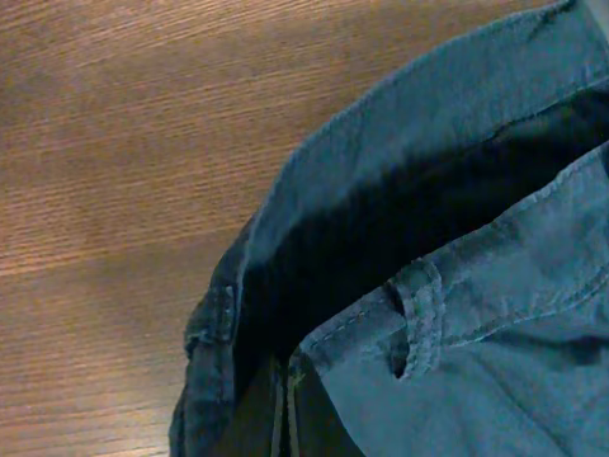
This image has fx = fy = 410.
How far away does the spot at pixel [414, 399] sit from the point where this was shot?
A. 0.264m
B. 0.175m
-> B
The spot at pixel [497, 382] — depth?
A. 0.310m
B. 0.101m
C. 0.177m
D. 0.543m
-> C
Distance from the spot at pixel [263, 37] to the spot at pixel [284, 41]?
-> 0.010m
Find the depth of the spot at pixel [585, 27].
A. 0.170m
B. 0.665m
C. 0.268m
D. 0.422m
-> A
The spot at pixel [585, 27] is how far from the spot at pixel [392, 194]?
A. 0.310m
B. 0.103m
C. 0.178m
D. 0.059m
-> B
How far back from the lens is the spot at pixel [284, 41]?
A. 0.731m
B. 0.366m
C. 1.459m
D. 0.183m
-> D
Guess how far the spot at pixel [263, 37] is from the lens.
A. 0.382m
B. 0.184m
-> B
